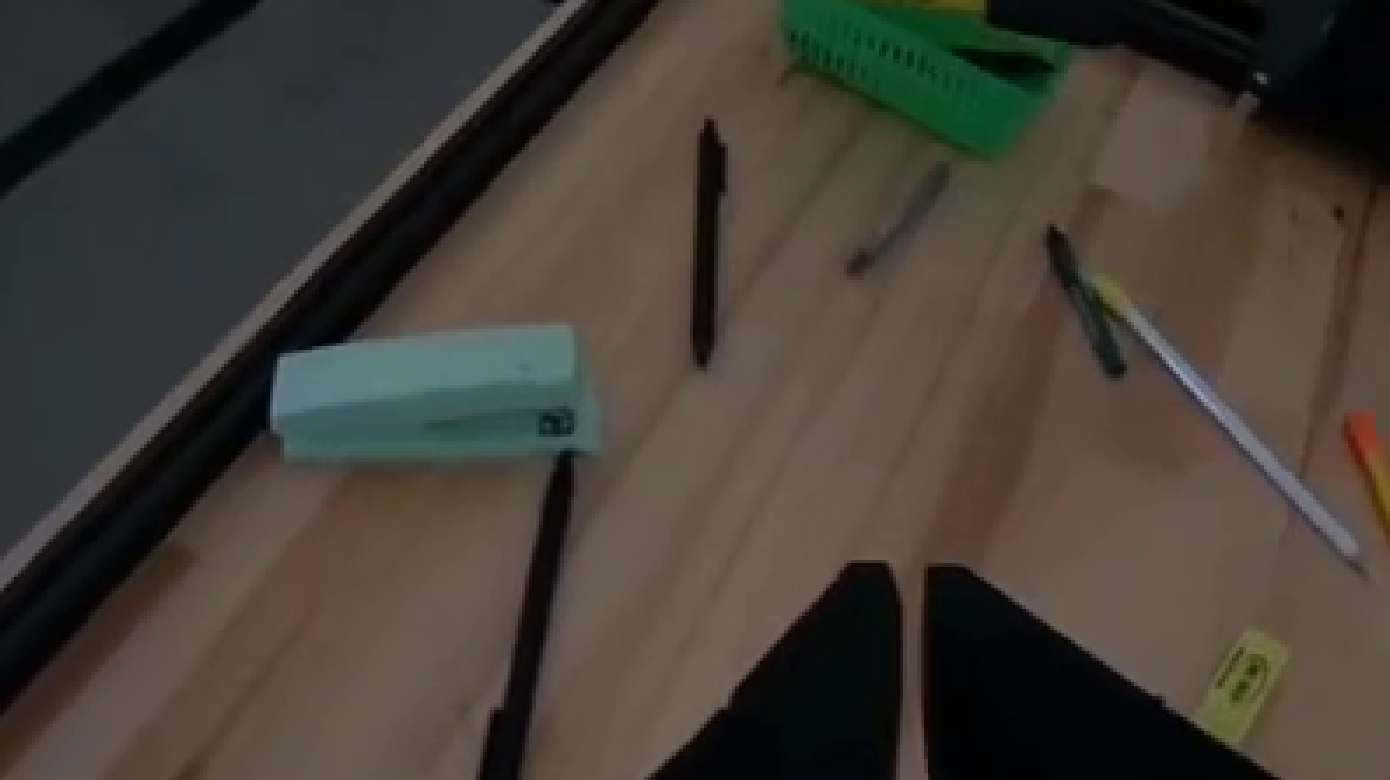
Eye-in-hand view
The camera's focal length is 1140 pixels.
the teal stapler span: 12 centimetres
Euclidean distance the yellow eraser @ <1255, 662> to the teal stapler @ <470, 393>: 32 centimetres
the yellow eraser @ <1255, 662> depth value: 45 centimetres
